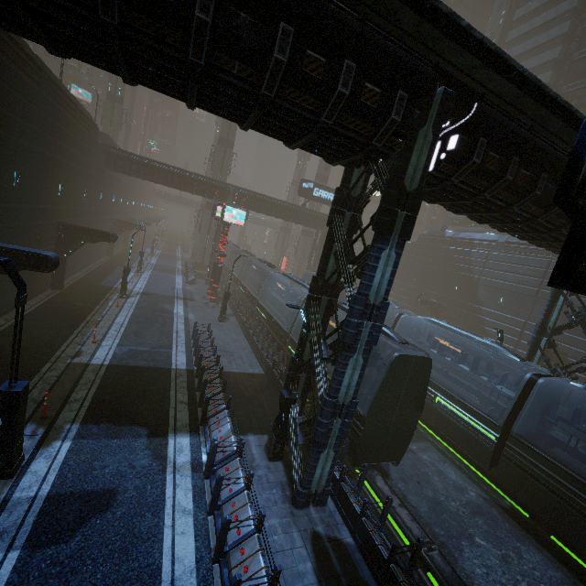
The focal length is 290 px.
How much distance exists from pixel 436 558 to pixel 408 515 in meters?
1.37

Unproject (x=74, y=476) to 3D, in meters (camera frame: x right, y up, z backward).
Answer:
(-5.99, -5.04, -8.04)

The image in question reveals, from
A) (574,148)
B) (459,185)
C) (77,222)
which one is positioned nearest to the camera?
(574,148)

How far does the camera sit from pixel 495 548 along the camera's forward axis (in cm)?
1051

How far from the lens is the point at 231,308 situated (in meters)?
28.1

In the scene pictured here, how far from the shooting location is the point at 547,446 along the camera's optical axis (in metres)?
13.2

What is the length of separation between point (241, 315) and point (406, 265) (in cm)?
2890

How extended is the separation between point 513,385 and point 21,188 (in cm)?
2698

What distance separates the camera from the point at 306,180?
3400cm

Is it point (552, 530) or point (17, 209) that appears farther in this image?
point (17, 209)

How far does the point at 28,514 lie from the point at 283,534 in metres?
6.18

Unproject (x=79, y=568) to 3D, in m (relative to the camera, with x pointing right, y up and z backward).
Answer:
(-4.48, -5.76, -6.13)

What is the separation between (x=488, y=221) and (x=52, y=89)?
25174 millimetres

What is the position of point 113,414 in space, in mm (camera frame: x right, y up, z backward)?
(-6568, -4429, -10695)

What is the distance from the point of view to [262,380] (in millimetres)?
16000

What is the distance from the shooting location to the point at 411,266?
42.3 meters

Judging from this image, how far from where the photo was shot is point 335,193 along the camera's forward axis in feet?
31.5

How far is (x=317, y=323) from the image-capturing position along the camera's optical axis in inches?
381

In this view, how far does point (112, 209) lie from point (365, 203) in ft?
128

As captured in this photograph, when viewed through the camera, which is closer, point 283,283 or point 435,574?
point 435,574

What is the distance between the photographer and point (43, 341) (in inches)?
564

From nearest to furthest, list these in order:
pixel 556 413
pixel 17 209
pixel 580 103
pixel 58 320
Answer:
pixel 556 413, pixel 17 209, pixel 58 320, pixel 580 103

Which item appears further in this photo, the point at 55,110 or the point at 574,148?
the point at 55,110
